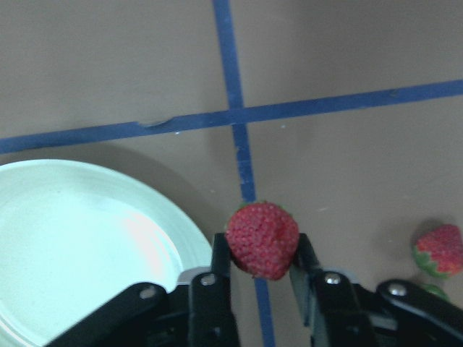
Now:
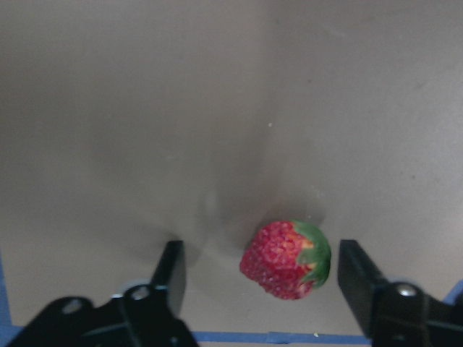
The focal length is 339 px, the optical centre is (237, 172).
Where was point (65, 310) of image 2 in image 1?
on the gripper
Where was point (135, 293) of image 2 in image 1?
on the gripper
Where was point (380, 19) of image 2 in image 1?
out of view
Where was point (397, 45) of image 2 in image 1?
out of view
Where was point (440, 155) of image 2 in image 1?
out of view
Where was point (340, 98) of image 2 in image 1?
out of view
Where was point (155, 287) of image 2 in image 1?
on the gripper
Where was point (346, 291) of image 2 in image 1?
on the gripper
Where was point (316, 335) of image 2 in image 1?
out of view
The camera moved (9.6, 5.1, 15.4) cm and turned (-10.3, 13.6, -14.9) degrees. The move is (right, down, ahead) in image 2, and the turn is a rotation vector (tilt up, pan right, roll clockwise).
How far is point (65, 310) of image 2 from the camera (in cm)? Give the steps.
In image 1: it moves with the camera, so can't triangulate
Depth by eye: about 9.6 cm
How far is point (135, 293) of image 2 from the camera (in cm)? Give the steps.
In image 1: it moves with the camera, so can't triangulate
Depth by eye: about 10.4 cm
